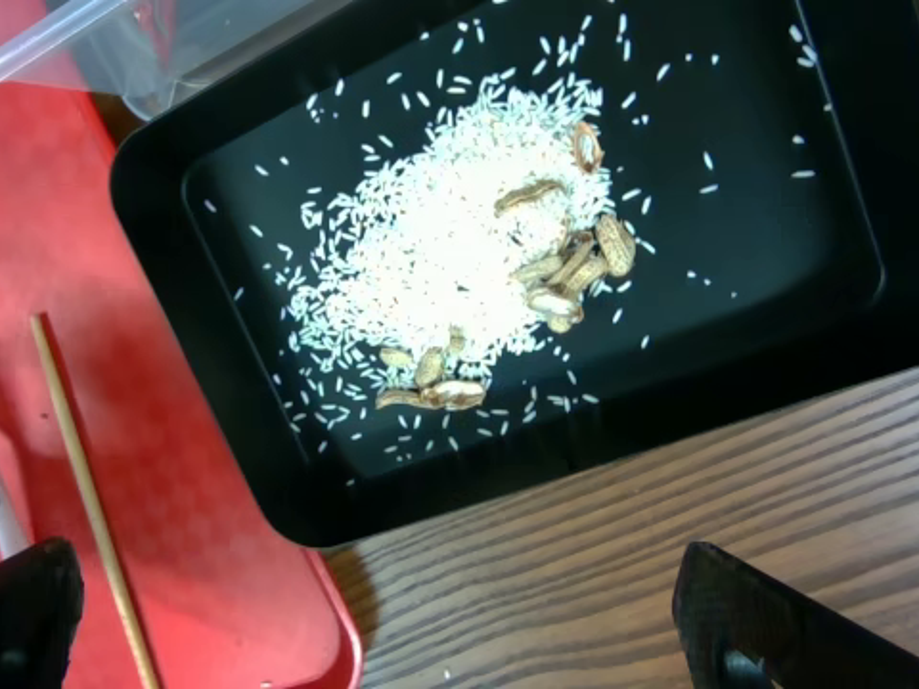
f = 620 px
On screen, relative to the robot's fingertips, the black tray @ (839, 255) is higher.
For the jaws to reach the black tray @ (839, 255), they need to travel 17 centimeters to the right, 0 centimeters up and 15 centimeters forward.
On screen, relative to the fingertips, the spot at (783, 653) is lower.
